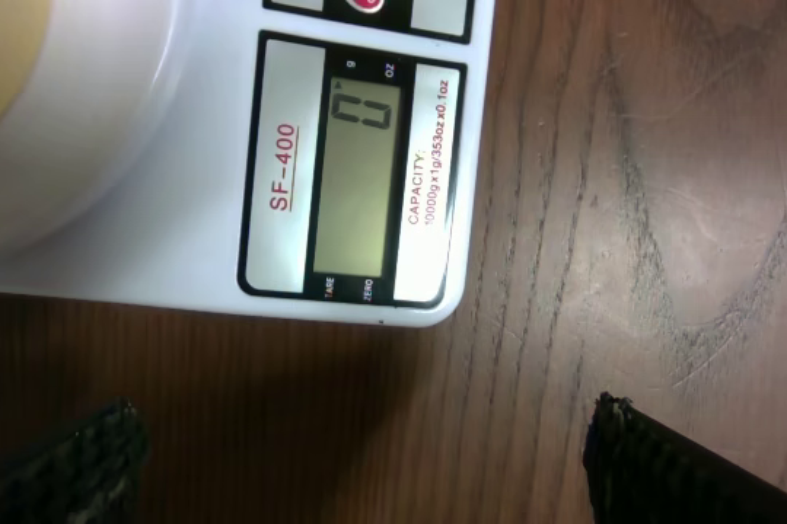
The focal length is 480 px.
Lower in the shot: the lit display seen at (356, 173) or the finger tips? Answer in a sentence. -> The finger tips are lower in the shot.
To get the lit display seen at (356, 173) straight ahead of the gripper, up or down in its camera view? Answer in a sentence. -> Head up to aim at the lit display seen at (356, 173).
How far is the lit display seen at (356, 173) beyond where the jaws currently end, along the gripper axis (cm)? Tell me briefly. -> Approx. 5.5 cm.
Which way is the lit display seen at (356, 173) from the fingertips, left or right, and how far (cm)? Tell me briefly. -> 0.3 cm to the left, approximately.
